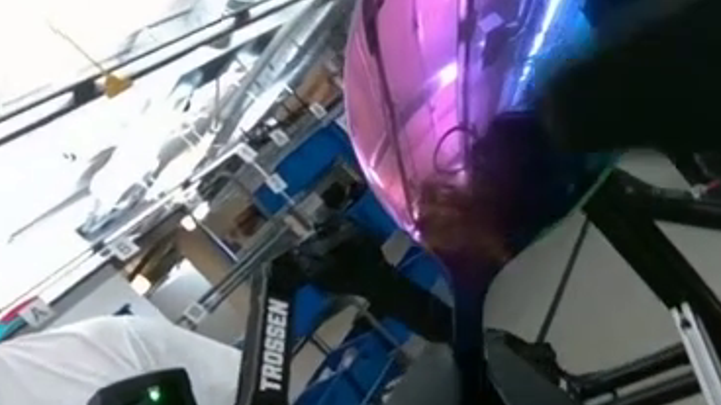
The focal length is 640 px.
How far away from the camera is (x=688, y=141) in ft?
0.25

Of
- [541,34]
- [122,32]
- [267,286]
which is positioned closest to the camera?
[541,34]

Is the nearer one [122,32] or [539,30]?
[539,30]

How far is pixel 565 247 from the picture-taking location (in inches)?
164.54

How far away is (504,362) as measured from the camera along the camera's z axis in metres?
0.09

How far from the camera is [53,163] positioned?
4276 millimetres

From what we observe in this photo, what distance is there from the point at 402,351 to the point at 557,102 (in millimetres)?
4146

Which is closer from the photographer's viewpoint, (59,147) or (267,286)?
(267,286)

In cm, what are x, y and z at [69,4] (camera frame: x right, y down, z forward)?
(-163.3, -110.7, 383.1)

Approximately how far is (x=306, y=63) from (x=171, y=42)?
3.397 feet

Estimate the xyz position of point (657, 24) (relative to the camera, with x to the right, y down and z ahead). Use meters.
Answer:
(0.035, -0.021, 0.074)

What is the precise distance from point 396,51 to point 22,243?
4716mm

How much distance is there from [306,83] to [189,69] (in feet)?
2.88

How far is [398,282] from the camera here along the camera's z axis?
0.71m

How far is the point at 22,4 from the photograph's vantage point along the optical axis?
11.830 ft

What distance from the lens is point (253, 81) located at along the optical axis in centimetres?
496.1

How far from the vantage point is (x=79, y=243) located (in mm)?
4409

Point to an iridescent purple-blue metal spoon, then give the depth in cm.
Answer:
(459, 67), 9.0 cm
